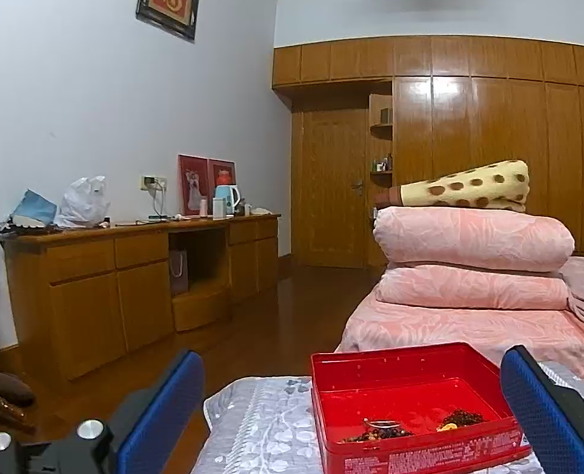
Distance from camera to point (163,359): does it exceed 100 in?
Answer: No
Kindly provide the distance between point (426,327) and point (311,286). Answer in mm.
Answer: 2319
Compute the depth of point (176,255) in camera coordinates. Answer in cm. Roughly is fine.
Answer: 203
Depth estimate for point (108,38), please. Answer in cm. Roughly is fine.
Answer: 184
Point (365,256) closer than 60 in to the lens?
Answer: No
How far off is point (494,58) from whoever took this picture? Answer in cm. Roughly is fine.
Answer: 293
